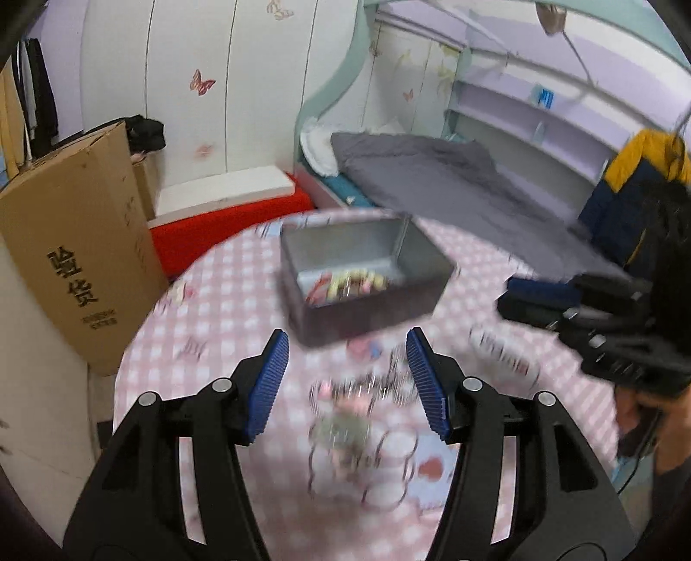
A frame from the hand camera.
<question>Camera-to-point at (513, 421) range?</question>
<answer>It's about 5.7 centimetres away.</answer>
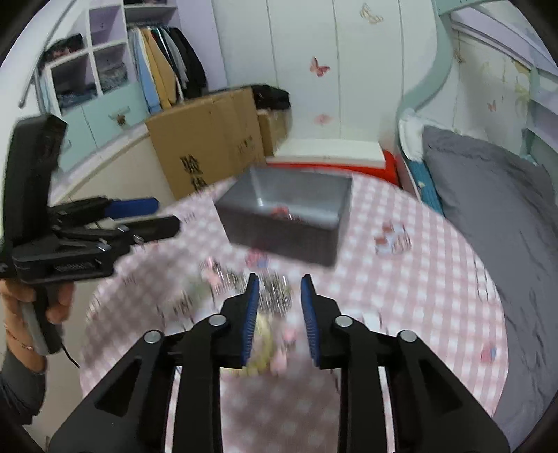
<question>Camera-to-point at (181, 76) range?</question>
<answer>It's about 94.7 centimetres away.</answer>
